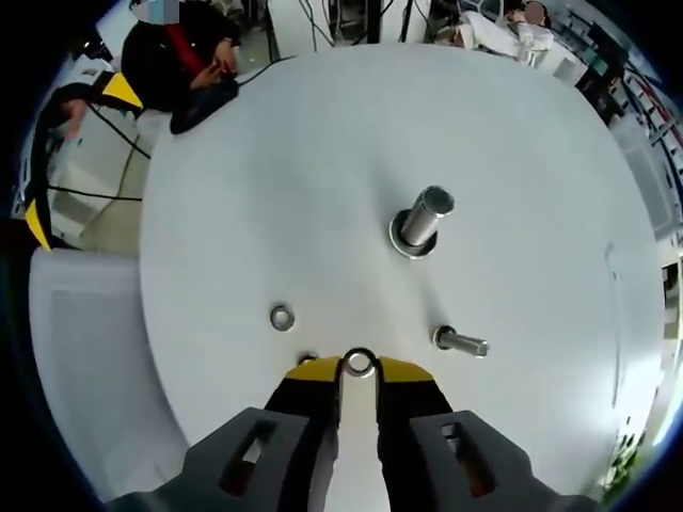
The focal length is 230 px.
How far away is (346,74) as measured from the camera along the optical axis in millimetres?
216

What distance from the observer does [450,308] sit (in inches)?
6.19

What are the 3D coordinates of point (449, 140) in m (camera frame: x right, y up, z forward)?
(0.101, 0.123, 0.190)

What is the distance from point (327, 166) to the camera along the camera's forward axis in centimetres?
18.4

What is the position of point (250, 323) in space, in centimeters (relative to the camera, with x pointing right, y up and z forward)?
(-7.7, -4.8, 15.8)

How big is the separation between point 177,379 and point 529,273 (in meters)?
0.345

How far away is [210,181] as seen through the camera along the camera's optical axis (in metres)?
0.187

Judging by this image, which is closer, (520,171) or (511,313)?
(511,313)

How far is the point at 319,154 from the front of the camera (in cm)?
18.8

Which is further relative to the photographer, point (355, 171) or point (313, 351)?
point (355, 171)

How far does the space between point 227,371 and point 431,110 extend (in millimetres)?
325

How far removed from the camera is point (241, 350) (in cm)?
15.4

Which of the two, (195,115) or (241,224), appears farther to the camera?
(195,115)

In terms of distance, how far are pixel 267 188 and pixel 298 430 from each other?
0.596 ft

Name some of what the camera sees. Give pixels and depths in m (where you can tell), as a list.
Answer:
- washer [360, 364]
- thin small bolt [461, 341]: 0.115 m
- large upright bolt [422, 223]: 0.118 m

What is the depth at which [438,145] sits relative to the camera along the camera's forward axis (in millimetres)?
188

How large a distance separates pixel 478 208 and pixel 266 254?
0.604 ft

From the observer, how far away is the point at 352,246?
169 mm
